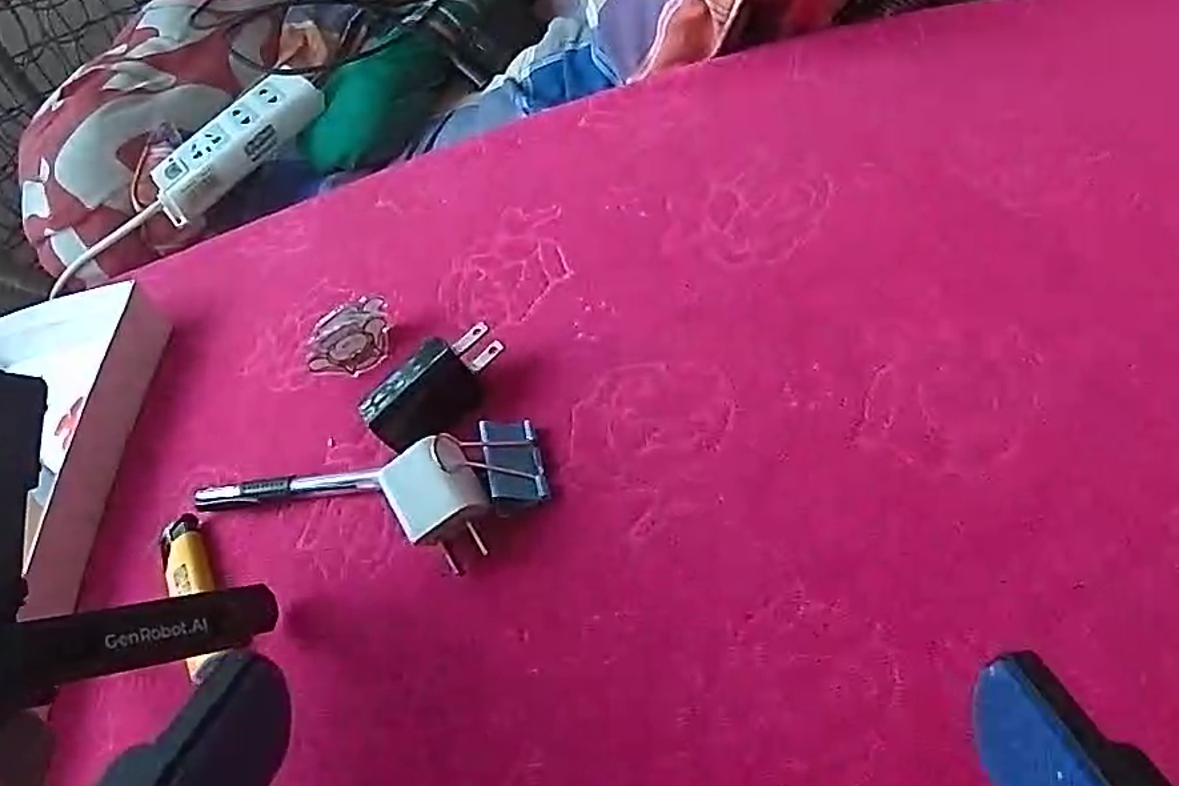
- If the camera had to face the power strip located at column 249, row 136 squarely, which way would it rotate, right or left?
- left
- Which half of the frame is the better place to drop a tool that must not touch the power strip located at column 249, row 136, right or left?
- right
- Starting at the camera, which would the arm touch after the shorter straight move, the power strip located at column 249, row 136 or the black plug located at column 434, row 388?
- the black plug
